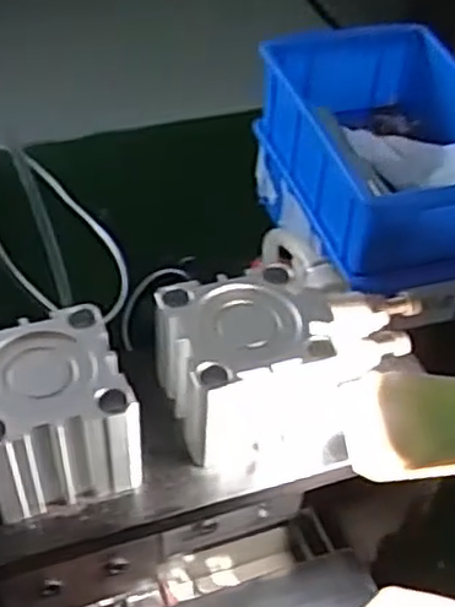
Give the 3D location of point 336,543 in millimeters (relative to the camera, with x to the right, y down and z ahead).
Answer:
(56, 124, 408)

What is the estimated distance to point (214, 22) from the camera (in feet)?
7.189

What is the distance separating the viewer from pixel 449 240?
55.8 centimetres

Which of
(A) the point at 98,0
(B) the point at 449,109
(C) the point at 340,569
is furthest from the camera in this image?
(A) the point at 98,0

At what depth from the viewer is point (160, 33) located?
2.356m

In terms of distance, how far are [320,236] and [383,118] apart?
0.153 m

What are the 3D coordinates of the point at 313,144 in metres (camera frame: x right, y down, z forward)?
(0.059, -0.108, 0.577)

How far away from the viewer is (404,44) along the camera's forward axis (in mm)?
689

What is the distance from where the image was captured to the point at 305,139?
0.586 m

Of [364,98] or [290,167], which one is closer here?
[290,167]

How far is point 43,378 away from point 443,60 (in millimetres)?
522

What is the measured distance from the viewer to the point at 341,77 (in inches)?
26.88

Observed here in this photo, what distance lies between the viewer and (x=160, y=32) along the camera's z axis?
7.727ft

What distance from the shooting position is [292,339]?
24.5 centimetres

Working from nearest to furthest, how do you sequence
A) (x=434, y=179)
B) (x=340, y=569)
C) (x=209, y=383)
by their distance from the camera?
(x=209, y=383), (x=340, y=569), (x=434, y=179)

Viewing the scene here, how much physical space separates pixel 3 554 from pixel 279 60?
48.6cm

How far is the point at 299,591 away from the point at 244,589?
0.023m

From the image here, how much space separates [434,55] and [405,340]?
1.468 feet

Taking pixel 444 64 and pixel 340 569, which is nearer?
pixel 340 569

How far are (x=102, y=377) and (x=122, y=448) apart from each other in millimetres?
21

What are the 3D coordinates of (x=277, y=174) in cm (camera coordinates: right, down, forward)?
(3.9, -9.8, 64.9)

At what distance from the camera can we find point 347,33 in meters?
0.661

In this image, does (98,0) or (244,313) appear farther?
(98,0)
